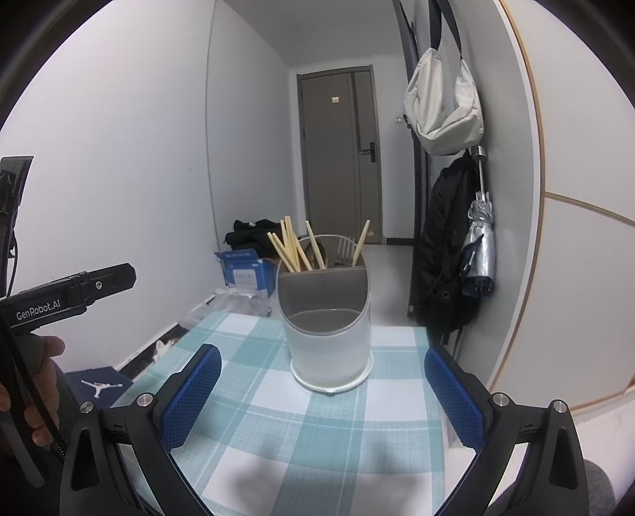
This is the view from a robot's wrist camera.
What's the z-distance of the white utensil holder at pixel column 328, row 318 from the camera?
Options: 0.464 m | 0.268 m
0.268 m
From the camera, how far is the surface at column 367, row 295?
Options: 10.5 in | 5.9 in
10.5 in
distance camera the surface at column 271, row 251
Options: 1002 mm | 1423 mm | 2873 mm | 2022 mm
1423 mm
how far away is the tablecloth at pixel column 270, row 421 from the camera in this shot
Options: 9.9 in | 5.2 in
9.9 in
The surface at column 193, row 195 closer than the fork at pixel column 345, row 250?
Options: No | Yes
No
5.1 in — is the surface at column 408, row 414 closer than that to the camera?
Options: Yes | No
No
